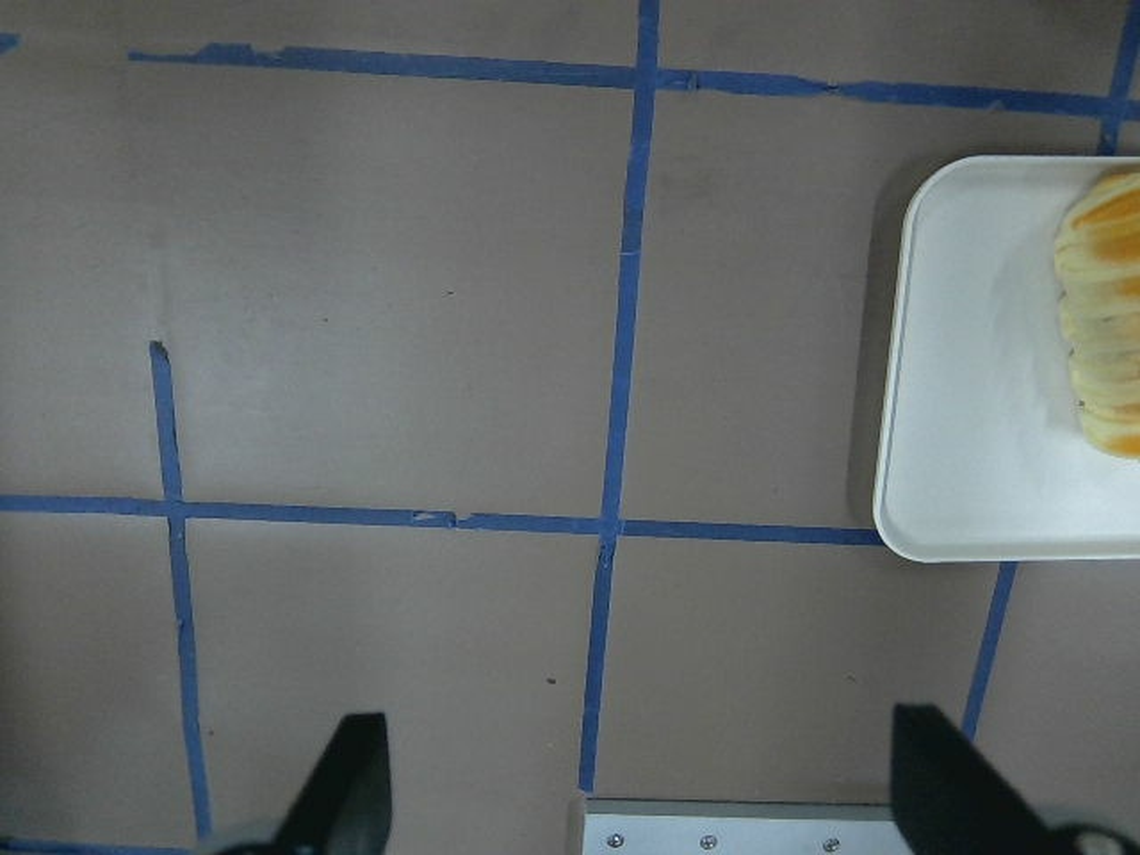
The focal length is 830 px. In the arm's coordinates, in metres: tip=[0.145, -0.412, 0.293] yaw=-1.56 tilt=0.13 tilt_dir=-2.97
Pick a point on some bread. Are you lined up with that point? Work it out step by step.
Bread: pixel (1098, 239)
Spot straight below the gripper: (584, 403)
Offset right in the image: about 0.248 m
Offset up in the image: about 0.083 m
Image right, in the arm's axes = (cos(yaw), sin(yaw)) = (cos(-1.56), sin(-1.56)) = (0.011, -1.000)
Image up, in the arm's axes = (-sin(yaw), cos(yaw)) = (1.000, 0.011)
Move = offset right * image right + offset up * image up = 0.248 * (0.011, -1.000) + 0.083 * (1.000, 0.011) = (0.086, -0.247) m
New position = tip + move = (0.145, -0.412) + (0.086, -0.247) = (0.231, -0.659) m
Distance to move = sqrt(0.086^2 + (-0.247)^2) = 0.262 m
Lined up (within 0.02 m)? 0.262 >= 0.02, so no
